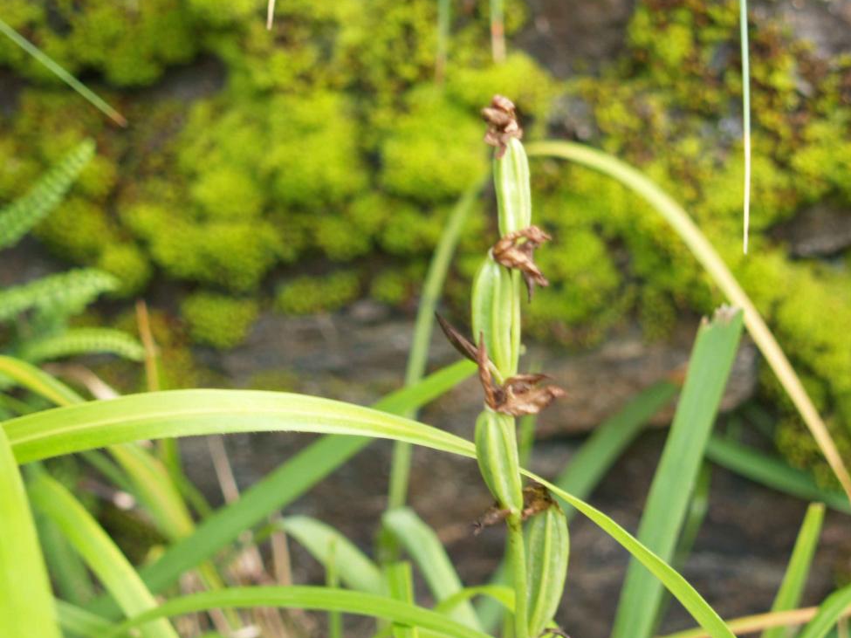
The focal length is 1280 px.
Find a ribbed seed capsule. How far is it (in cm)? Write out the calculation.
Position in the image: (545, 565)
Endpoints: (538, 636), (554, 503)
Span in the image = √((554 - 538)² + (636 - 503)²) = 134 px
True span ≈ 1.9 cm
Depth = focal length · true span / span in the image = 1280 · 1.9 / 134 = 18.1 cm
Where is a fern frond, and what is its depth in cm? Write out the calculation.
Position in the image: (82, 345)
Endpoints: (19, 349), (140, 343)
Span in the image = √((140 - 19)² + (349 - 343)²) = 121 px
True span ≈ 2.7 cm
Depth = focal length · true span / span in the image = 1280 · 2.7 / 121 = 28.6 cm
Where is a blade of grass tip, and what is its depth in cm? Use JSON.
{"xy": [727, 288], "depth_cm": 25.5}
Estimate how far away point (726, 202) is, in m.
0.310
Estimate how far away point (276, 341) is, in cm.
32.2
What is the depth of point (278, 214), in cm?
31.9
